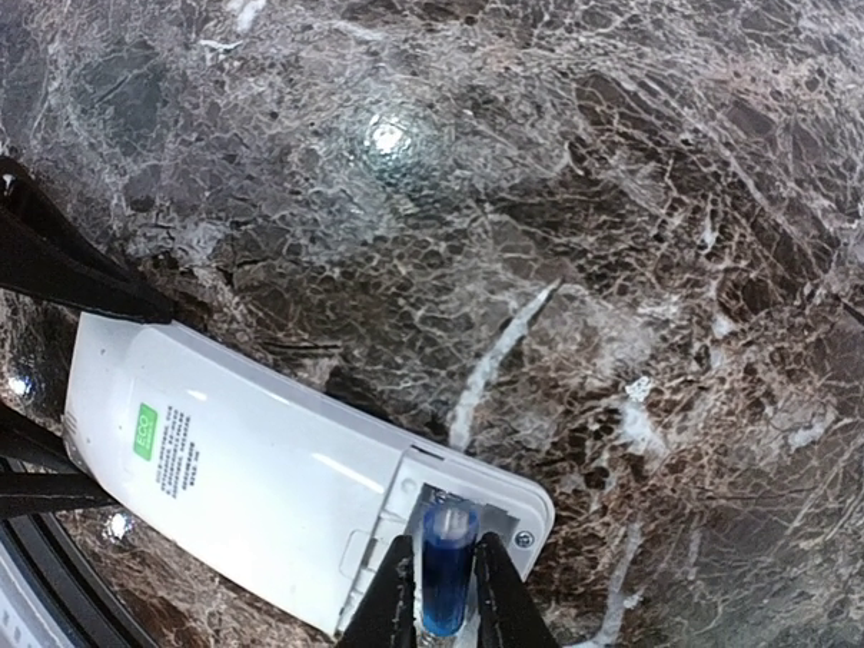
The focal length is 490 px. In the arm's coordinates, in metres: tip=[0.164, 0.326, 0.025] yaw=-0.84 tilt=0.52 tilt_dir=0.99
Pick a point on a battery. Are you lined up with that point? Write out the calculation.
Battery: at (449, 522)
Where the gripper would land: (457, 524)
Error right in the picture ~ 0.002 m
Error up in the picture ~ 0.010 m
Picture right, in the arm's axes = (cos(yaw), sin(yaw)) = (cos(-0.84), sin(-0.84)) = (0.667, -0.745)
Picture up, in the arm's axes = (-sin(yaw), cos(yaw)) = (0.745, 0.667)
Move = error right * picture right + error up * picture up = 0.002 * (0.667, -0.745) + 0.010 * (0.745, 0.667) = (0.009, 0.005) m
New position = tip + move = (0.164, 0.326) + (0.009, 0.005) = (0.173, 0.331) m
Length of the move = sqrt(0.009**2 + 0.005**2) = 0.010 m
Lined up (within 0.02 m)? 0.010 < 0.02, so yes
